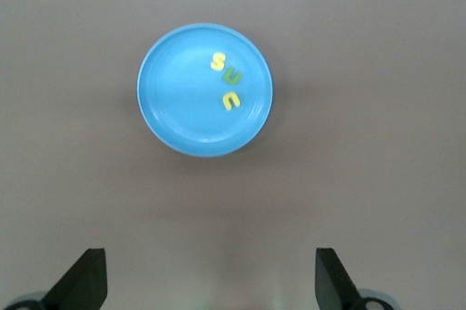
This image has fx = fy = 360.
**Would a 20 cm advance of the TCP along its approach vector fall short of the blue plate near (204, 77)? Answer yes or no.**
yes

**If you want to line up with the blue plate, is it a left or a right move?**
left

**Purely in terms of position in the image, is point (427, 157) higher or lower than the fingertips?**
higher

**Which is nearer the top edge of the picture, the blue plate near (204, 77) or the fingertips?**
the blue plate near (204, 77)

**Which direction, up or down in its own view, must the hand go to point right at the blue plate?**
up

